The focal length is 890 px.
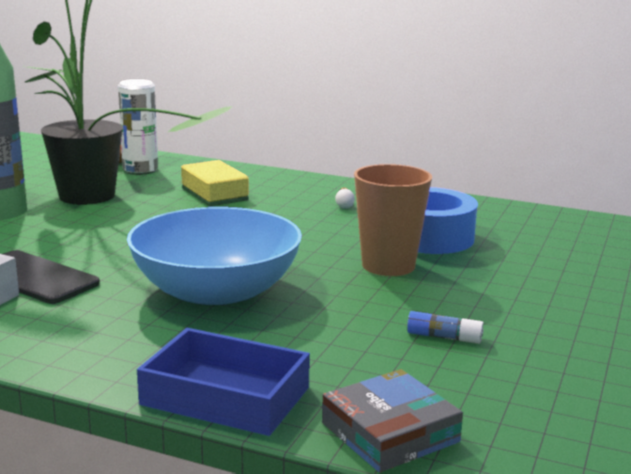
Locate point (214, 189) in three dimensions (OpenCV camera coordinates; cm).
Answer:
(-13.6, -6.4, 120.2)

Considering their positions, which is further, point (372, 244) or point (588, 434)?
point (372, 244)

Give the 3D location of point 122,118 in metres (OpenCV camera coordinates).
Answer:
(-0.284, -0.173, 1.315)

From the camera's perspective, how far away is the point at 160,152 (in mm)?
1459

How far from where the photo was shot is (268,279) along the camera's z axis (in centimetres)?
88.5

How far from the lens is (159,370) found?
74.8 centimetres

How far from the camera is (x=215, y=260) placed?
3.274 feet

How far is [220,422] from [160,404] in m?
0.05

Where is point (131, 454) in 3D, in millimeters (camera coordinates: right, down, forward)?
(-411, 487, 2004)

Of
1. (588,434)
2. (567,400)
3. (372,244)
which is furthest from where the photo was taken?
(372,244)

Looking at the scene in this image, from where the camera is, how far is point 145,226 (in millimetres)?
961

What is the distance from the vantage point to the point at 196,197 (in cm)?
123.7

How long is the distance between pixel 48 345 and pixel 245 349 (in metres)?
0.19

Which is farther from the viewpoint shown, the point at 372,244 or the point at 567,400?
the point at 372,244

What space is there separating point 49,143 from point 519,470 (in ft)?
2.55

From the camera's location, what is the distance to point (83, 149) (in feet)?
3.82

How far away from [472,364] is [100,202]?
0.62m

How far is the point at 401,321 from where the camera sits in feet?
2.91

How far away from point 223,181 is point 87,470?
1.01 m

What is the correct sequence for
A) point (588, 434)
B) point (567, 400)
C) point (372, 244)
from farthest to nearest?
1. point (372, 244)
2. point (567, 400)
3. point (588, 434)

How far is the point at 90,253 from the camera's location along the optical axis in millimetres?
1041

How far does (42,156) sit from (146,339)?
684mm
